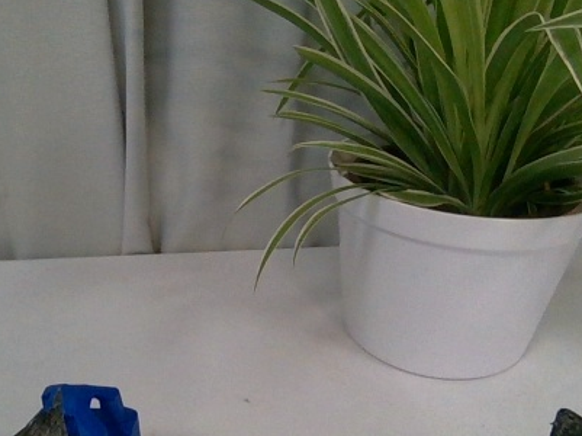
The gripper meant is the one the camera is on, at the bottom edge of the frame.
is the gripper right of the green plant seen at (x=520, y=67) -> no
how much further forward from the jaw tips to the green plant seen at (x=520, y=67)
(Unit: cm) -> About 25.6 cm, forward only.
